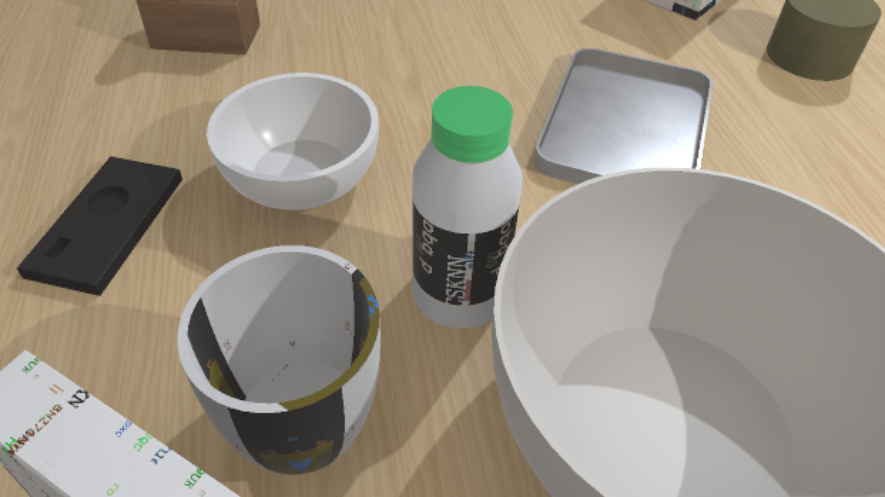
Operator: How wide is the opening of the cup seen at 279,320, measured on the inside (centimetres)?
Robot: About 6.3 cm.
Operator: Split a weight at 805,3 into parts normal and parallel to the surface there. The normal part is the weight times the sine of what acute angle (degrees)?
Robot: About 90 degrees.
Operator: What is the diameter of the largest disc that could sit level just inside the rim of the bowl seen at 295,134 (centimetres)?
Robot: About 8.0 cm.
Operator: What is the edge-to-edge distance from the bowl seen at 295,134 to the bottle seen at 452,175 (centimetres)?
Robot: About 4.9 cm.
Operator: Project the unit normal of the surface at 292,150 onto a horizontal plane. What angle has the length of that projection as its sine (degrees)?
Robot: About 0 degrees.
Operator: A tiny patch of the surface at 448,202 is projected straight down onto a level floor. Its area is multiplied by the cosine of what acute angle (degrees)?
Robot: About 68 degrees.
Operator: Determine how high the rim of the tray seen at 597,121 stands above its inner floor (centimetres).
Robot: About 0.9 cm.
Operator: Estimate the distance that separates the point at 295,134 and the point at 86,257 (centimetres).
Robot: About 12.9 cm.
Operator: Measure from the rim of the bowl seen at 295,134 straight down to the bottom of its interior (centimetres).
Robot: About 3.4 cm.
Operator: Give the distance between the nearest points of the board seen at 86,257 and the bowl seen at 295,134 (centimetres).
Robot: About 2.7 cm.
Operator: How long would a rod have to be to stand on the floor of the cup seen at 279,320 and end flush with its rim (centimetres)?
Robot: About 6.2 cm.
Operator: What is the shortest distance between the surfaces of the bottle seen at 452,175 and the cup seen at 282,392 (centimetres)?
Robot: About 3.7 cm.
